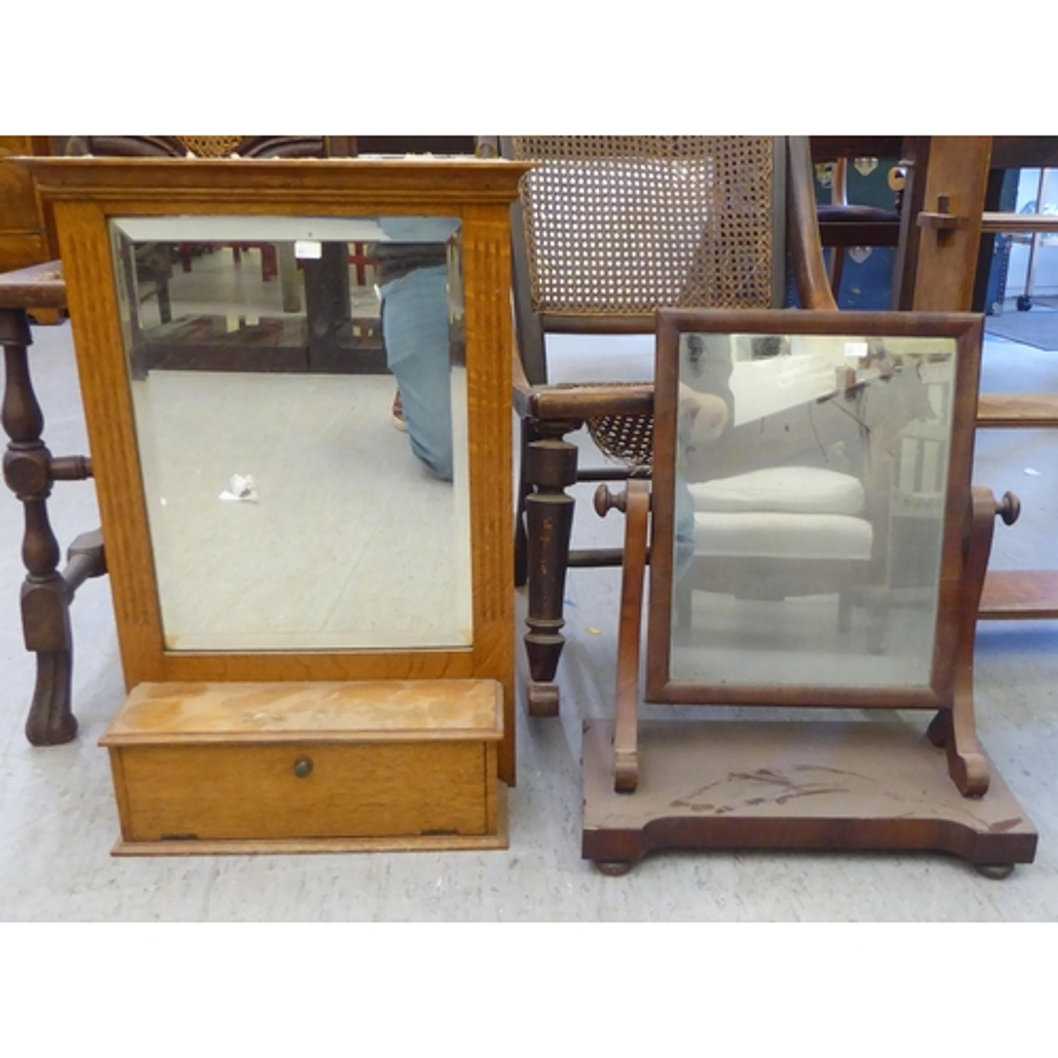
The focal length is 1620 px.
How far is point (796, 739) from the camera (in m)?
1.828
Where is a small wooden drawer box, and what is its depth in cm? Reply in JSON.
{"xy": [307, 769], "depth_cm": 168.8}
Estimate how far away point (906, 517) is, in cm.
176.4
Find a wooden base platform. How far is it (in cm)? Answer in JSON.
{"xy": [790, 792], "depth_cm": 173.1}
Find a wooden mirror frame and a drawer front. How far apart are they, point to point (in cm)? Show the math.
Wooden mirror frame: at (115, 413), depth ≈ 167.5 cm
Drawer front: at (303, 792), depth ≈ 170.6 cm
Offset in the image plane ≈ 44.1 cm
Depth offset = 170.6 - 167.5 = 3.1 cm
Total distance = √(offset in the image plane² + depth offset²) = √(44.1² + 3.1²) = 44.2 cm
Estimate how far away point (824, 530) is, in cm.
177.9
